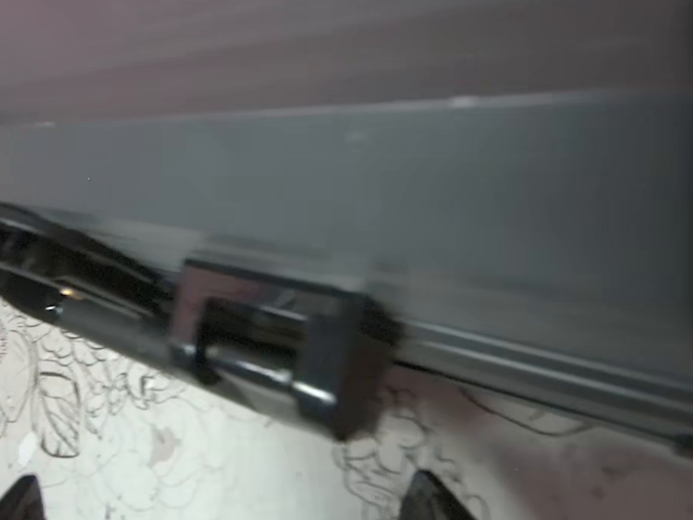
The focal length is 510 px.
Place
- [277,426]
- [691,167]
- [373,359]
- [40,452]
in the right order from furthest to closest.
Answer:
1. [40,452]
2. [277,426]
3. [373,359]
4. [691,167]

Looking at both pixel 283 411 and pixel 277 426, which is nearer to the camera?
pixel 283 411

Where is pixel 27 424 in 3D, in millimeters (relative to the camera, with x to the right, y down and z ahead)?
(-133, 64, 196)

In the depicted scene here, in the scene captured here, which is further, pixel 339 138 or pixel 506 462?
pixel 506 462

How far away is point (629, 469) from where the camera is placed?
0.124 meters

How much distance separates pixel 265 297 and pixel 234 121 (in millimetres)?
32

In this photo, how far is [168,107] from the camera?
0.223 feet

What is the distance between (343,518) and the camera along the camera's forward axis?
0.461ft

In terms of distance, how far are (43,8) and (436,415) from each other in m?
0.132

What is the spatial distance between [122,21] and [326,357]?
64 mm

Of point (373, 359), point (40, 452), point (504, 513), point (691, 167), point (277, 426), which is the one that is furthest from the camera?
point (40, 452)

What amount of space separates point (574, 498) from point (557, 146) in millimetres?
97

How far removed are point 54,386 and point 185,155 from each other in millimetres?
174

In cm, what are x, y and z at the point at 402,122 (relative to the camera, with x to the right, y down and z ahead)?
(0.5, -1.3, 5.4)

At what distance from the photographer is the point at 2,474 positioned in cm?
19.1

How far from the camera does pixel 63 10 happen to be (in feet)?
0.315

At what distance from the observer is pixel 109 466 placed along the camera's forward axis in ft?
0.567

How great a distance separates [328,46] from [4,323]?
0.788 ft

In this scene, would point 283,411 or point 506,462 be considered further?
point 506,462

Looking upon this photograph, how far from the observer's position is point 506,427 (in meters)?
0.135

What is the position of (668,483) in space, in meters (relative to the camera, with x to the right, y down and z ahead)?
(0.059, 0.039, 0.122)

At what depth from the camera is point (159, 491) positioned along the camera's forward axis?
0.532 ft

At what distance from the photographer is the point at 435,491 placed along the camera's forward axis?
95mm
